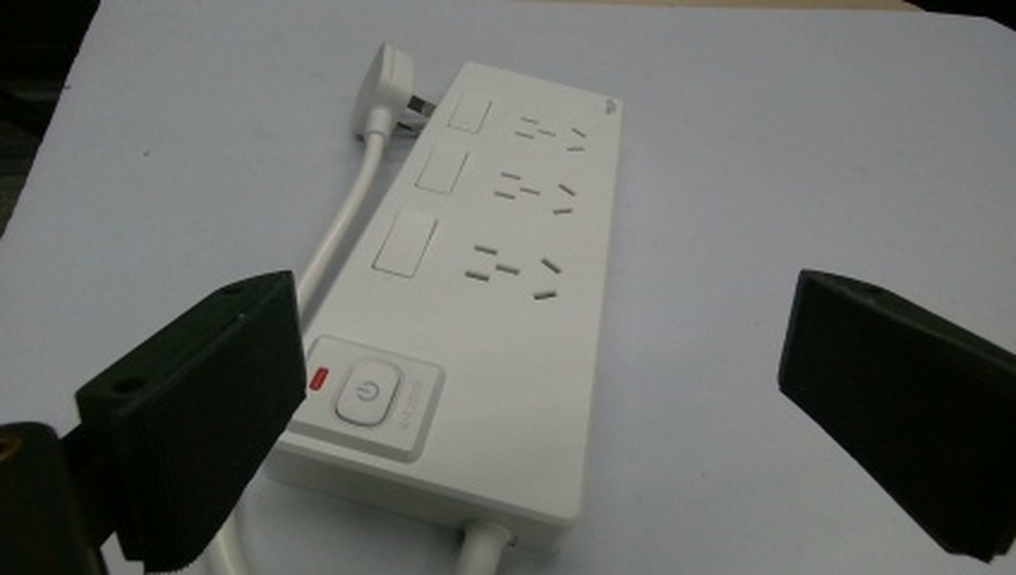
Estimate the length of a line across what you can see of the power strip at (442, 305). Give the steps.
Physical size: about 8.4 cm
Edge pixels: (340, 275), (595, 351)
Size in pixels = sqrt((595 - 340)^2 + (351 - 275)^2) = 266 px
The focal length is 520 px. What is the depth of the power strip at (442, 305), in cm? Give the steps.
Distance = focal length * physical size / size in pixels = 520 * 8.4 / 266 = 16.4 cm
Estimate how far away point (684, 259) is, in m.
0.231
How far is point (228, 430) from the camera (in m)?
0.071
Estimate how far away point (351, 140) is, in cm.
25.2
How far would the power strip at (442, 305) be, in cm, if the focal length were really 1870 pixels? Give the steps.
Distance = focal length * physical size / size in pixels = 1870 * 8.4 / 266 = 59.1 cm
